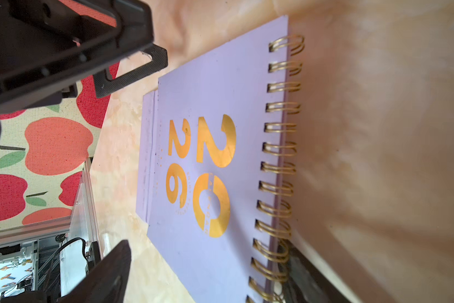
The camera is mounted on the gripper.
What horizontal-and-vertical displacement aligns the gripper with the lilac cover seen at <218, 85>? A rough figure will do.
0.01 m to the right / 0.07 m up
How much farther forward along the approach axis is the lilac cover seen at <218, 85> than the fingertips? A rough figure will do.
0.05 m
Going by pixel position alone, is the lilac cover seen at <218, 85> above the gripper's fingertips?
yes
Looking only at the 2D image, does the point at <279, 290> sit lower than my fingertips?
yes
